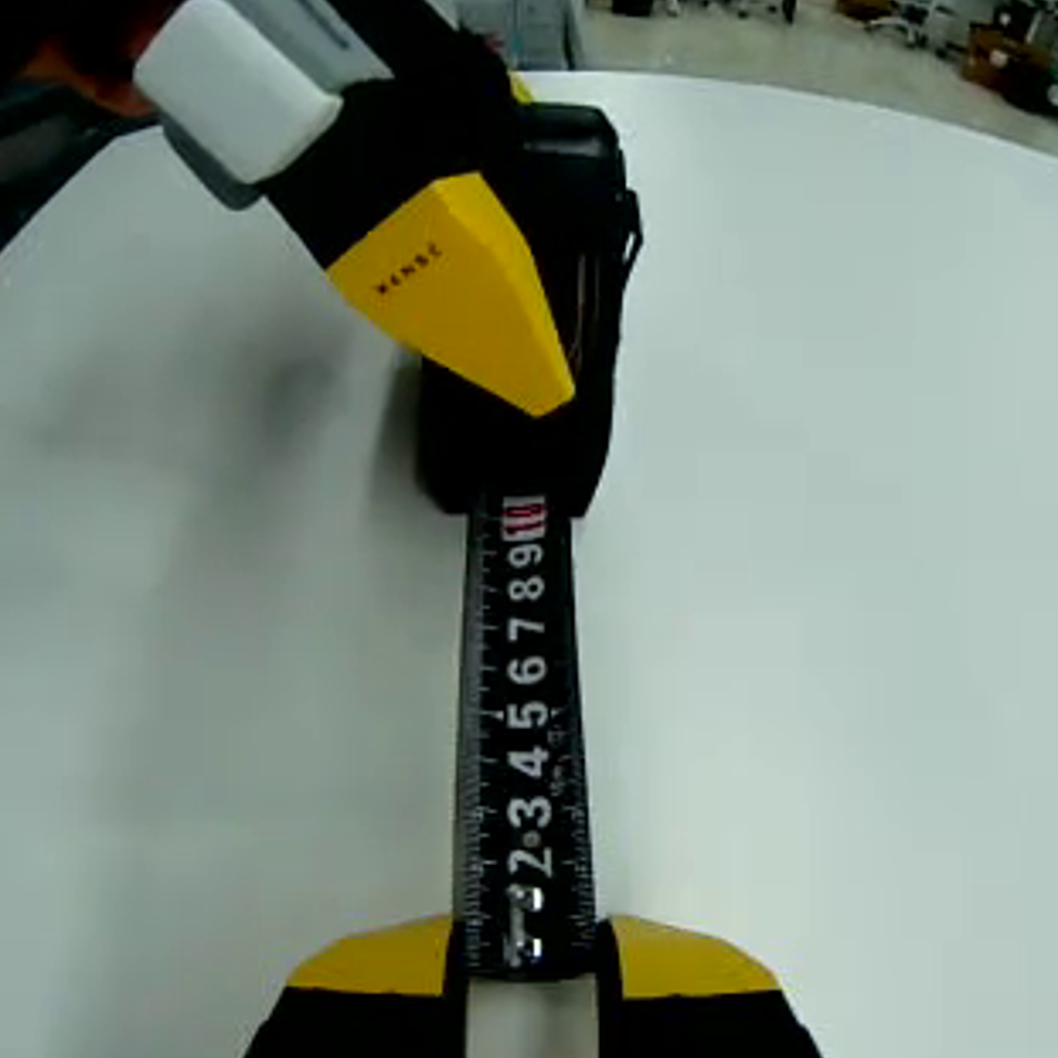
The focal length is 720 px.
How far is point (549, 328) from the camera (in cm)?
12.1
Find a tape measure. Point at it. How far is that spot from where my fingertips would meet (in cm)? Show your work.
Where the fingertips would meet: at (566, 911), depth ≈ 12.5 cm
Tape measure: at (525, 906), depth ≈ 11.2 cm
Ahead = object depth - fingertip depth = 11.2 - 12.5 = -1.3 cm
Right of the fingertips ≈ -0.7 cm
Down from the fingertips ≈ -0.7 cm
Straight-line distance = sqrt(ahead^2 + right^2 + down^2) = sqrt((-1.3)^2 + (-0.7)^2 + (-0.7)^2) = 1.6 cm
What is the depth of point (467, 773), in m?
0.127
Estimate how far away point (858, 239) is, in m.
0.263
